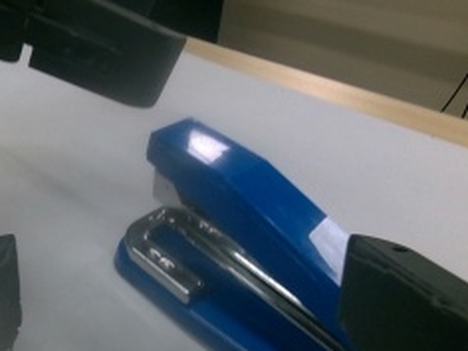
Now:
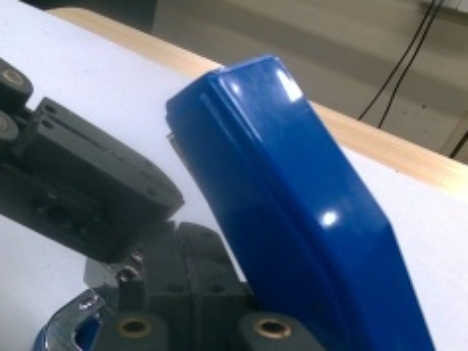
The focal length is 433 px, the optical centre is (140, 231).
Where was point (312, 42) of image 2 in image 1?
[380, 43]
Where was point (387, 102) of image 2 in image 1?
[466, 97]
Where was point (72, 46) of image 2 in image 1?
hidden
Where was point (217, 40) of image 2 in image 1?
[281, 49]
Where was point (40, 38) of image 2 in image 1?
hidden
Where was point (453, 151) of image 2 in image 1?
out of view
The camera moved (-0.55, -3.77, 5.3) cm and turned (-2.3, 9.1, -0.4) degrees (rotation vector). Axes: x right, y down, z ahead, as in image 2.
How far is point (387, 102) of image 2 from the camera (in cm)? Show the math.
In image 1: (466, 97)
Lens distortion: too large to triangulate
Depth ≈ 119.5 cm
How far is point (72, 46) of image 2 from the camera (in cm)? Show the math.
In image 1: hidden, so can't triangulate
Depth ≈ 34.6 cm
